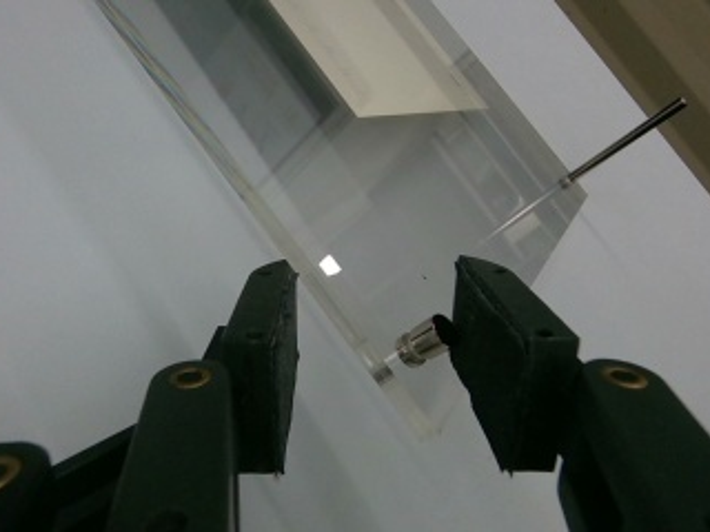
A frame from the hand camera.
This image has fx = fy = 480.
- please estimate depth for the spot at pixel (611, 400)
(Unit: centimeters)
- 6.5 centimeters
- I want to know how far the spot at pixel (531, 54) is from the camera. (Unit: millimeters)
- 348 millimeters
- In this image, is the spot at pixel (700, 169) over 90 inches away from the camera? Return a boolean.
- False
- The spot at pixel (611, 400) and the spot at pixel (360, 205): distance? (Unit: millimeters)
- 136 millimeters
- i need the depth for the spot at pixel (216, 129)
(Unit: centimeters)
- 17.5 centimeters
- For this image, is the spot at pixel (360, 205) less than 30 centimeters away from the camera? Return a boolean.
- True
